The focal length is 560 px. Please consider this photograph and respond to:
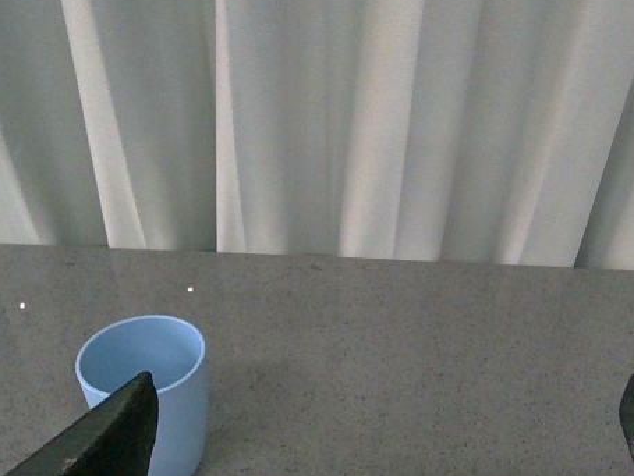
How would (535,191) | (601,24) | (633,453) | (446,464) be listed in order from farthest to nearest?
(535,191)
(601,24)
(446,464)
(633,453)

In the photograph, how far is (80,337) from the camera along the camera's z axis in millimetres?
529

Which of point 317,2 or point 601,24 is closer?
point 601,24

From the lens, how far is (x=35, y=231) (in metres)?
0.68

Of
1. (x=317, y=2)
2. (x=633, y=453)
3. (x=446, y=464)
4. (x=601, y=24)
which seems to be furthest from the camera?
(x=317, y=2)

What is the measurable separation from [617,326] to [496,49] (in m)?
0.31

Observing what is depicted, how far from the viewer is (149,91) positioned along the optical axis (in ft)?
1.97

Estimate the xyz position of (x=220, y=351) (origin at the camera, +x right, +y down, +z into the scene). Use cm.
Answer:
(-9.0, 10.6, 51.5)

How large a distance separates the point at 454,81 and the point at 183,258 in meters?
0.37

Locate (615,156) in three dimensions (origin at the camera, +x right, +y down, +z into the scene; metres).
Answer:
(0.329, -0.090, 0.609)

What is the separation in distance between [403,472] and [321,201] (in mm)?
360

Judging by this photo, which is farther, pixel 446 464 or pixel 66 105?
pixel 66 105

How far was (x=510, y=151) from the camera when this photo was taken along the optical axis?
61.7cm

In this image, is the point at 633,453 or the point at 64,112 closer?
the point at 633,453

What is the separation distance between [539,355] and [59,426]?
0.42 meters

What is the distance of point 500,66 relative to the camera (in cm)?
56.9

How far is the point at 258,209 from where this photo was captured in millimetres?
646

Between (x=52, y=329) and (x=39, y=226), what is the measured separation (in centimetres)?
19.0

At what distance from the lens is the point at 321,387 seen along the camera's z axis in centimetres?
47.1

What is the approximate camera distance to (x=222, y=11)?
20.76 inches

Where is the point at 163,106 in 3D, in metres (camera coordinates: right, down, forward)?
(-0.166, -0.142, 0.617)

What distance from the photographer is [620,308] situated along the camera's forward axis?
1.924 feet

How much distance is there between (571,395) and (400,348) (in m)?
0.15
